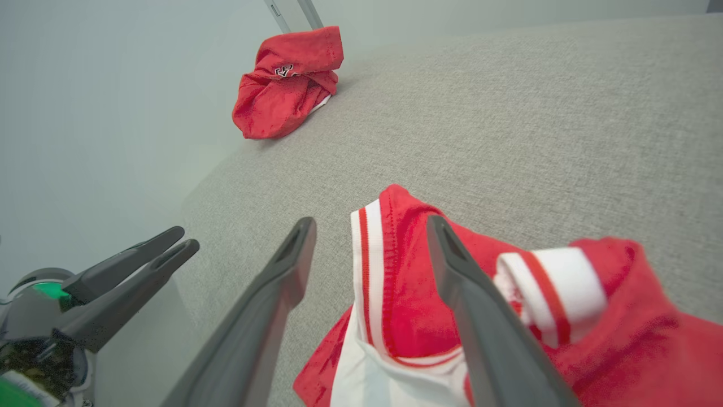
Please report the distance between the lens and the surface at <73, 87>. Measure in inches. Roughly 22.8 in.
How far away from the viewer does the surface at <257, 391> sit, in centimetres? Roughly 6.0 cm from the viewpoint.
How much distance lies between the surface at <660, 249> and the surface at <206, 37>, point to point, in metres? They're about 0.949 m apart.
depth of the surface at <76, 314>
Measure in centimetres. About 14.8 cm.
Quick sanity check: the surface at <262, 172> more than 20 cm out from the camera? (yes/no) yes
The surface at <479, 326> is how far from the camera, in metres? The depth is 0.068 m.
